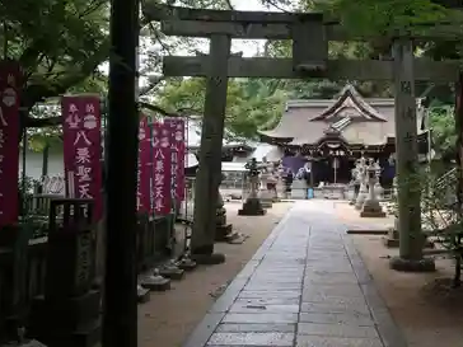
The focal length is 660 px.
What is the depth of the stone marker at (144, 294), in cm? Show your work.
Edge pixels: (140, 283), (140, 303)
Actual size parallel to the image plane: about 25.6 cm
Size in the image = 303 - 283 = 20 px
Distance from the camera = focal length * actual size / size in the image = 660 * 25.6 / 20 = 844.8 cm
